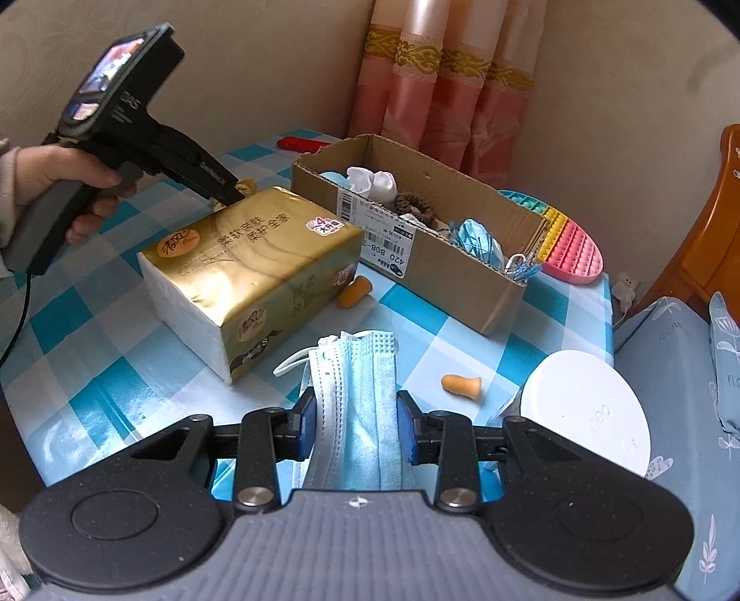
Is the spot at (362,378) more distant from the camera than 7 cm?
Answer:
yes
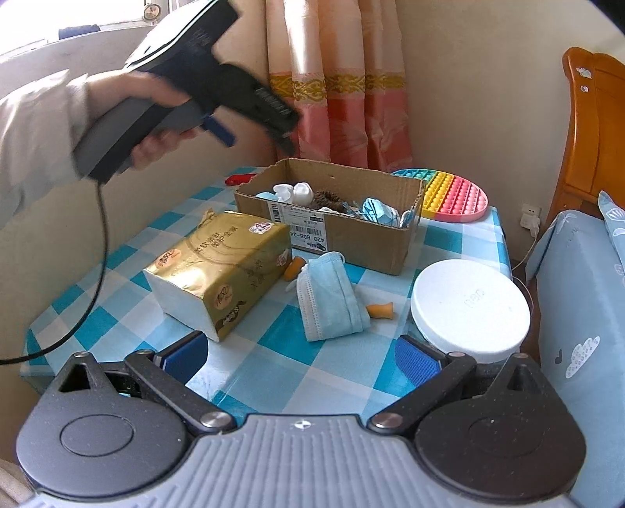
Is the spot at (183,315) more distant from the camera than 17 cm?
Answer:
yes
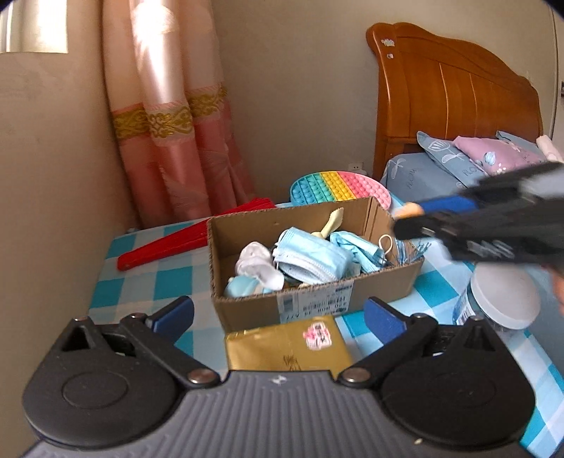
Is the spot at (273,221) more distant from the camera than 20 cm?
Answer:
yes
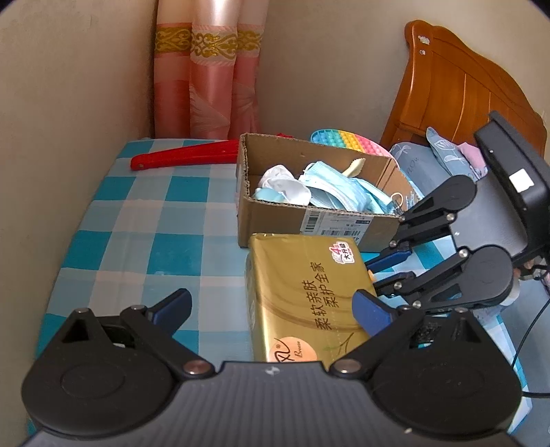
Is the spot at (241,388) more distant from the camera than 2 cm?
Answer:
yes
